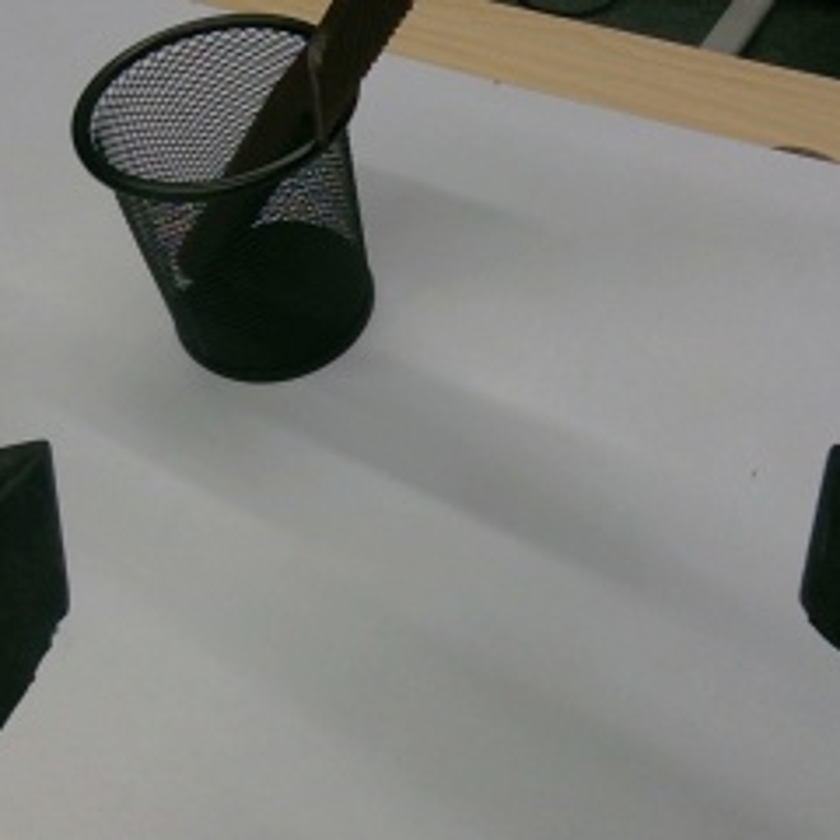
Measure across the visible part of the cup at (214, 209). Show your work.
Physical span ≈ 7.1 cm
Endpoints: (138, 238), (351, 159)
Span in the image = √((351 − 138)² + (238 − 159)²) = 227 px
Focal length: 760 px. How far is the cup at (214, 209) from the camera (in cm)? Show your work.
Depth = focal length × physical span / span in the image = 760 × 7.1 / 227 = 23.8 cm
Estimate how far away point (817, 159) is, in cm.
36.2
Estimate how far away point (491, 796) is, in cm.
21.0
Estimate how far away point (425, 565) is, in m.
0.248
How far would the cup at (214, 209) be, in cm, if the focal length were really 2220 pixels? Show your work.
Depth = focal length × physical span / span in the image = 2220 × 7.1 / 227 = 69.4 cm
